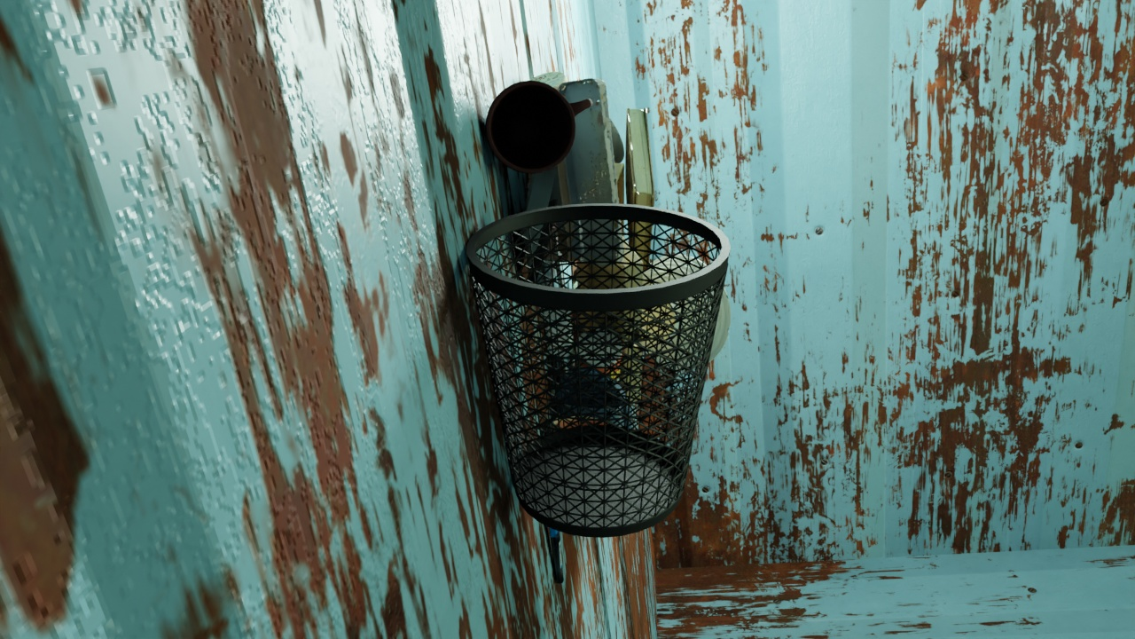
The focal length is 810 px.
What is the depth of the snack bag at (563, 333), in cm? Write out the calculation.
Endpoints: (561, 310), (561, 356)
Physical size ≈ 6.4 cm
Size in pixels = 356 − 310 = 46 px
Depth = focal length × physical size ÷ size in pixels = 810 × 6.4 ÷ 46 = 112.7 cm
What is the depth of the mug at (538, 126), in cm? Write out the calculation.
Endpoints: (488, 111), (573, 143)
Physical size ≈ 9.2 cm
Size in pixels = √((573 − 488)² + (143 − 111)²) = 91 px
Depth = focal length × physical size ÷ size in pixels = 810 × 9.2 ÷ 91 = 81.9 cm
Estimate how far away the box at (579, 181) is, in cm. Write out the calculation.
Endpoints: (587, 79), (587, 261)
Physical size ≈ 22.1 cm
Size in pixels = 261 − 79 = 182 px
Depth = focal length × physical size ÷ size in pixels = 810 × 22.1 ÷ 182 = 98.4 cm
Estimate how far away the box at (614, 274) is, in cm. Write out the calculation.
Endpoints: (626, 159), (612, 379)
Physical size ≈ 31.3 cm
Size in pixels = √((626 − 612)² + (379 − 159)²) = 220 px
Depth = focal length × physical size ÷ size in pixels = 810 × 31.3 ÷ 220 = 115.2 cm
